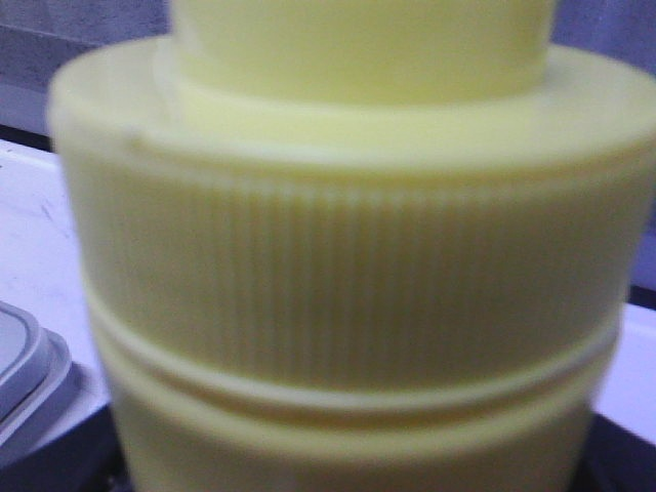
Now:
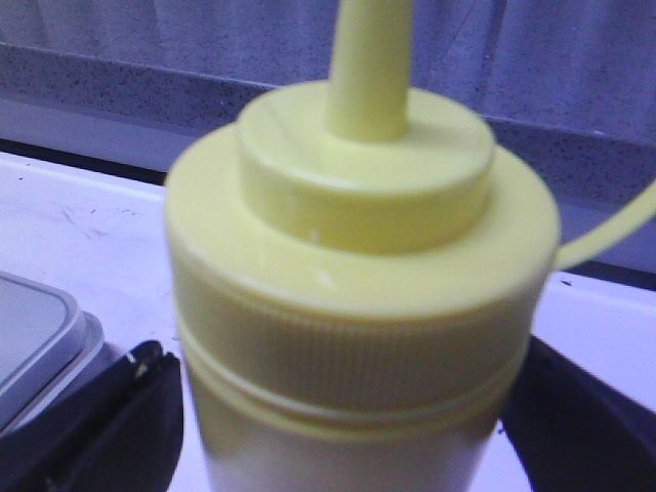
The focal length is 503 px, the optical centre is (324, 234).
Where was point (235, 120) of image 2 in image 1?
hidden
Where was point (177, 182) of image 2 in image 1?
moved
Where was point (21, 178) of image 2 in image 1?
[1, 167]
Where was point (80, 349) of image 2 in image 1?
[43, 376]
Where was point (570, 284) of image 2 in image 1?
hidden
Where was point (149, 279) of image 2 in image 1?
hidden
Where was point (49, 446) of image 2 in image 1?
on the gripper
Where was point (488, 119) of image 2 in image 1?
hidden
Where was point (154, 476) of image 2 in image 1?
on the gripper
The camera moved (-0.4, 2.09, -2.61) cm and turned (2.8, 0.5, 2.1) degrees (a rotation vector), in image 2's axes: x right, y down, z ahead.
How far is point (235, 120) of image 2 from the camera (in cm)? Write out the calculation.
In image 1: hidden, so can't triangulate
Estimated depth ≈ 33.6 cm
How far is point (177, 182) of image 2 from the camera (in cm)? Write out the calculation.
In image 1: it moved, so can't triangulate
Estimated depth ≈ 7.6 cm
